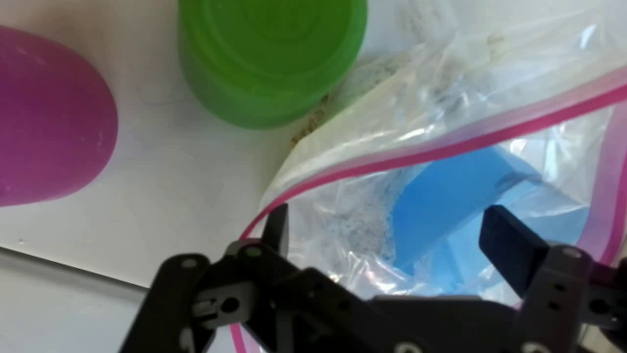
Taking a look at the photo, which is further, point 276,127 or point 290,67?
point 276,127

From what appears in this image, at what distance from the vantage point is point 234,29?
10.1cm

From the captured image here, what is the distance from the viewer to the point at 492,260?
0.15 m

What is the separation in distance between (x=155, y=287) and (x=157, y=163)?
0.329ft

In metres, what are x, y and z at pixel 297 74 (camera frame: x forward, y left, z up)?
(0.108, 0.006, 0.031)

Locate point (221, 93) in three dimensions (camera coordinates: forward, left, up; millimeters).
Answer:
(129, 34, 30)

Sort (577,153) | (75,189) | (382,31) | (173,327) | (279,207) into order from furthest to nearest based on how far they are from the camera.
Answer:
(577,153) → (382,31) → (75,189) → (279,207) → (173,327)

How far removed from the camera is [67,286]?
18.0 centimetres

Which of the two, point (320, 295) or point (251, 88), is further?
point (251, 88)

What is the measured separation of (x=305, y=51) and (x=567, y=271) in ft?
0.32

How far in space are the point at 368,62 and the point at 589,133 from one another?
14.6cm

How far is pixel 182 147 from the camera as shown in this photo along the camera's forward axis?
184mm

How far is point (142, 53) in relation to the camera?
0.17m

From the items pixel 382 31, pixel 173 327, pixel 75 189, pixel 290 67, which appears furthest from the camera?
pixel 382 31

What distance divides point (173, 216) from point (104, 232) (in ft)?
0.11

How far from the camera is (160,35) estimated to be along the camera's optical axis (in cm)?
17.4

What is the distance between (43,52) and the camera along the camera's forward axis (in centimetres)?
13.6

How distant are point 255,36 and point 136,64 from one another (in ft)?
0.33

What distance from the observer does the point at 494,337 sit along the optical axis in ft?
0.27

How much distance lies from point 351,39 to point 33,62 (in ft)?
0.35

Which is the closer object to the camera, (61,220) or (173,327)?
(173,327)

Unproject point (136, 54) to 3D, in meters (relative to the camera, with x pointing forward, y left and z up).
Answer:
(0.172, 0.086, 0.059)

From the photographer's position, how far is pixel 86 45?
16.7 centimetres
